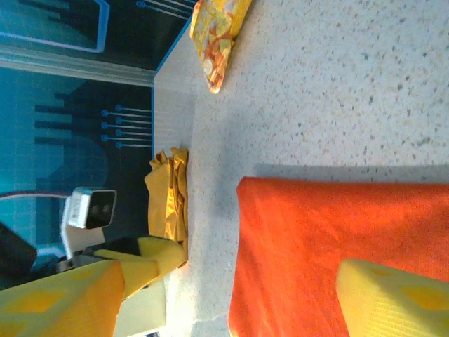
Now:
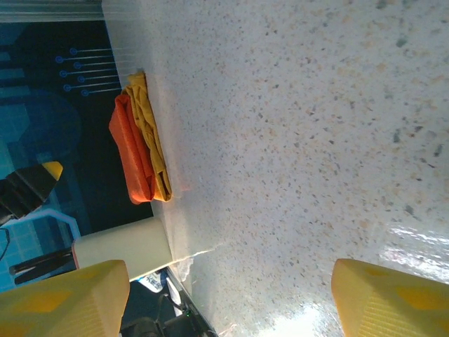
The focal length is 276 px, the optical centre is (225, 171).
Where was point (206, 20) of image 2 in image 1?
[271, 148]
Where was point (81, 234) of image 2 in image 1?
hidden
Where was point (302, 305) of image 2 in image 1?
out of view
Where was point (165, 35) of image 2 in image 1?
[222, 135]
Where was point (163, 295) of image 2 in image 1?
out of view
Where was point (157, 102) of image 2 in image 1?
[195, 180]
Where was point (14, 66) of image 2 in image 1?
[65, 112]
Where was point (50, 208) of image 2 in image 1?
[56, 246]
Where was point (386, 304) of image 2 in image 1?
on the gripper
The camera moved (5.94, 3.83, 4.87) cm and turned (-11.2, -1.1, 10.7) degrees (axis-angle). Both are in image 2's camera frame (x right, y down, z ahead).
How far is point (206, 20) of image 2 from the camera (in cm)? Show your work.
In image 1: (271, 148)
Lens distortion: small
Corrected for the turn = (271, 148) rotated by (11.2, 1.1, -10.7) degrees = (268, 83)
Shift in y = 83 - 20 = 63 px
Pixels from centre = 83 - 171 = -88 px
Depth = (focal length · move down - pixels from centre · move ahead) / shift = (276 · 3.83 - (-88) · 4.87) / 63 = (1057.08 - (-428.56)) / 63 = 1485.64 / 63 = 23.6 cm
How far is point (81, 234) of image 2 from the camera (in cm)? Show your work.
In image 1: hidden, so can't triangulate
Estimated depth ≈ 75.9 cm
